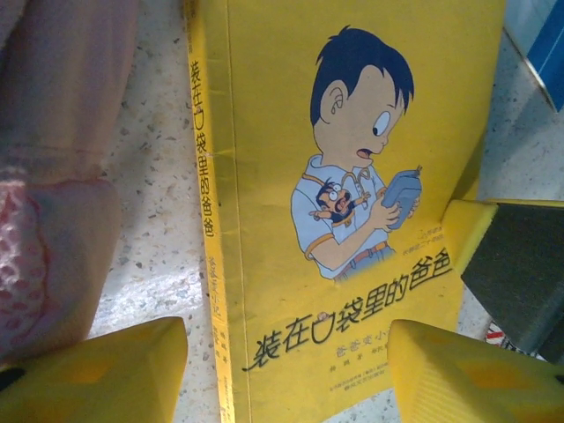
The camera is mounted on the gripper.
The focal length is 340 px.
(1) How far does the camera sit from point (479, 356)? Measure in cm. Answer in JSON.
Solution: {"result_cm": 7.0}
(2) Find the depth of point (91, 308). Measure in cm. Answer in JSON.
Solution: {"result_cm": 8.1}
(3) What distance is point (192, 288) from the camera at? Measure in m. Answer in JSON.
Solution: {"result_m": 0.137}
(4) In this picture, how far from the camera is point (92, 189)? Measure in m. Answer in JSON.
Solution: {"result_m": 0.084}
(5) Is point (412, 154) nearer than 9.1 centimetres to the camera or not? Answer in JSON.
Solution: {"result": false}
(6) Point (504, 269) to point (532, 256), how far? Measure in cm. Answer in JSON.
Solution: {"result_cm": 1.1}
